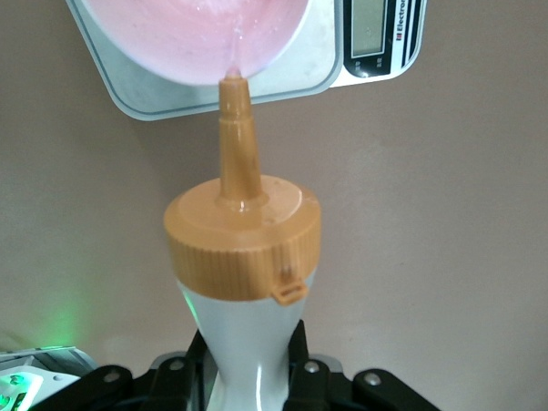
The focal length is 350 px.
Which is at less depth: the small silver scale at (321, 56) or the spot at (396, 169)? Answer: small silver scale at (321, 56)
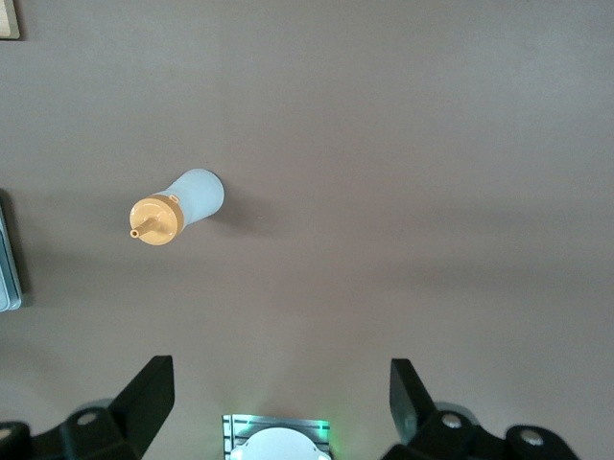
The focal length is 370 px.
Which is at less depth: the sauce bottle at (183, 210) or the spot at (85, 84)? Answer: sauce bottle at (183, 210)
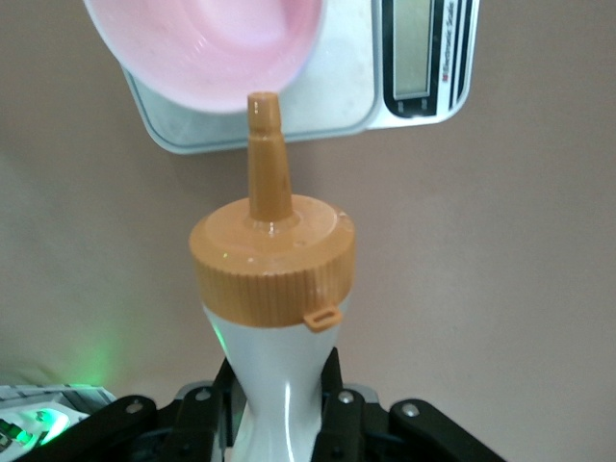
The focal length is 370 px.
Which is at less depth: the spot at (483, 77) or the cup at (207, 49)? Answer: cup at (207, 49)
